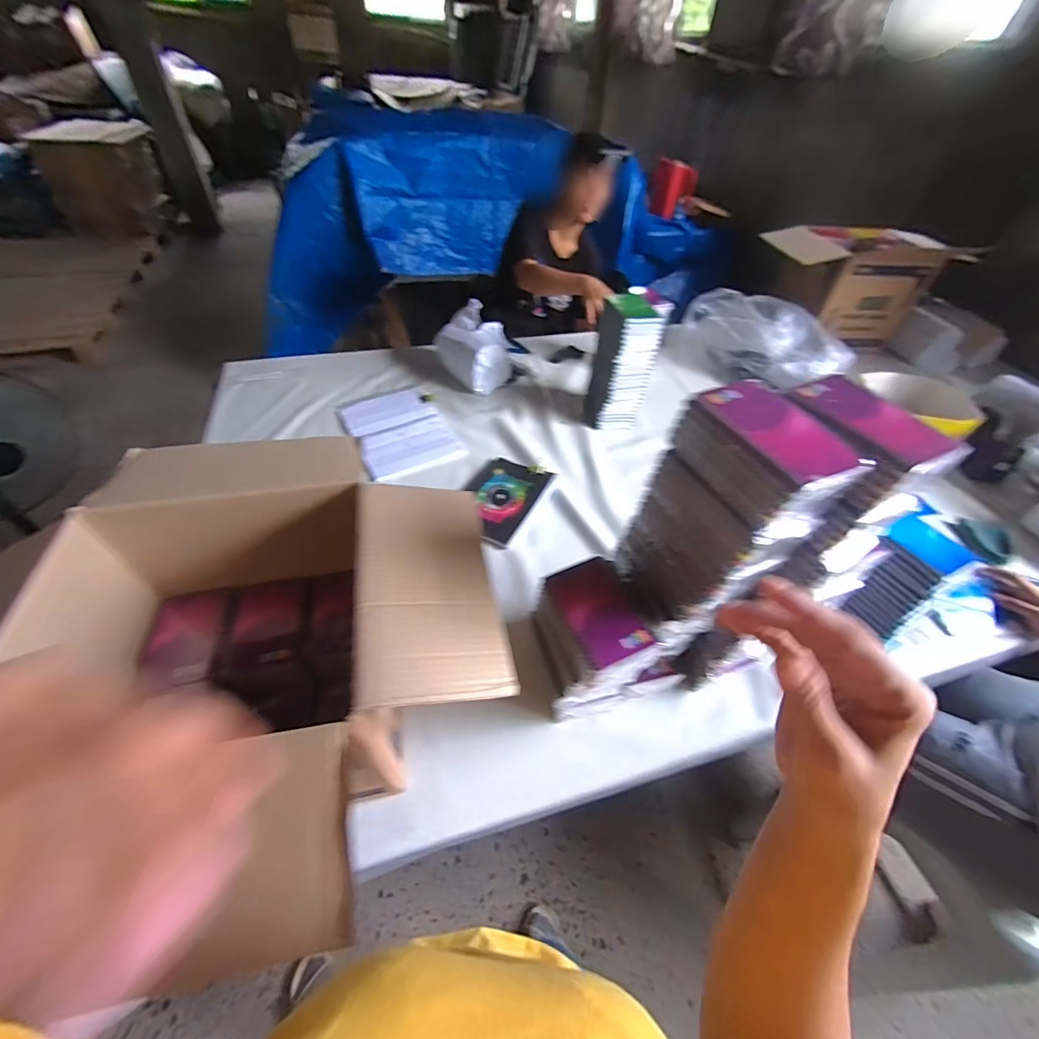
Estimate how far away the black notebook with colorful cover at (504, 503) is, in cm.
91.6
